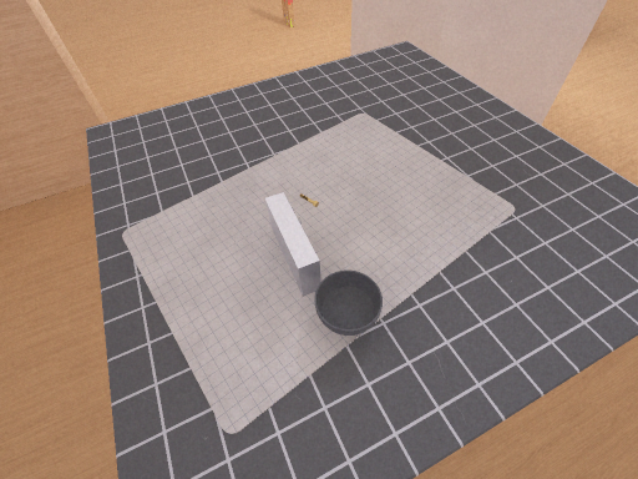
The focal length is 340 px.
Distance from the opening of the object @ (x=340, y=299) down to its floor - 2.3cm
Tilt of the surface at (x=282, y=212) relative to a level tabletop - 0°
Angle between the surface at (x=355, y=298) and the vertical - 90°
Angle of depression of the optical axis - 52°
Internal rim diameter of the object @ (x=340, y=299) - 6.7cm
